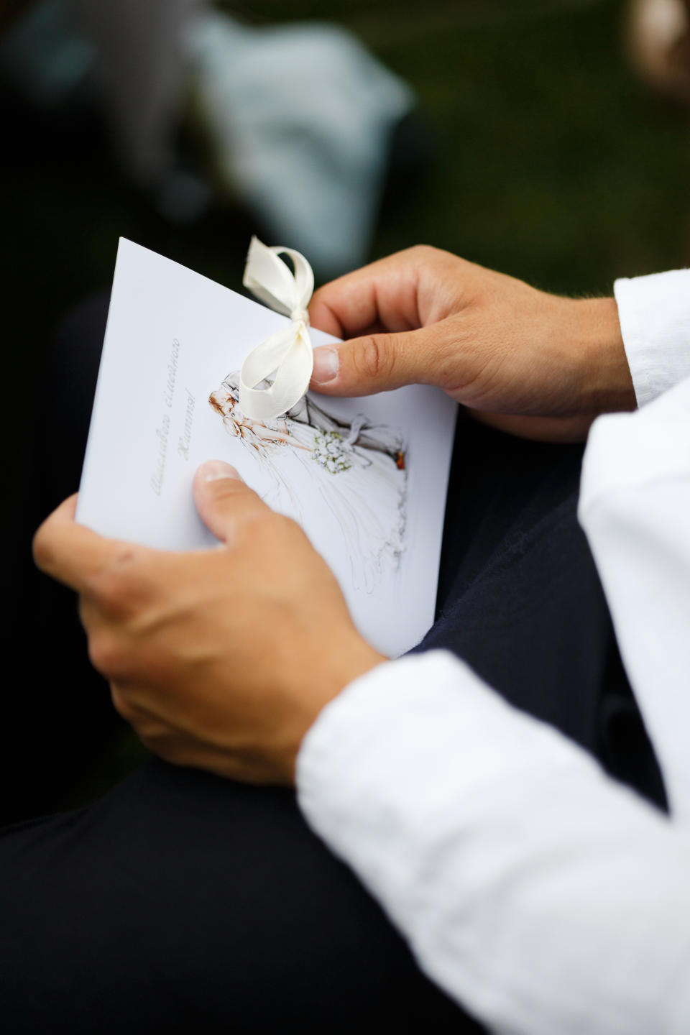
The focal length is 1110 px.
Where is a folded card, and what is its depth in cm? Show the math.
Location: (282, 456)
Opposite edges: (105, 345), (437, 559)
Span in pixels = √((437 - 105)² + (559 - 345)²) = 395 px
Physical span ≈ 17.3 cm
Distance from the camera = focal length × physical span / span in pixels = 1110 × 17.3 / 395 = 48.6 cm
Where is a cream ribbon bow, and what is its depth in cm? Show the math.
Location: (280, 343)
Opposite edges: (270, 419), (280, 247)
Span in pixels = √((280 - 270)² + (419 - 247)²) = 172 px
Physical span ≈ 7.7 cm
Distance from the camera = focal length × physical span / span in pixels = 1110 × 7.7 / 172 = 49.7 cm
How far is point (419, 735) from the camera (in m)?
0.380
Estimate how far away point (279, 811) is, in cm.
43.3
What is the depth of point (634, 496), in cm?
40.0
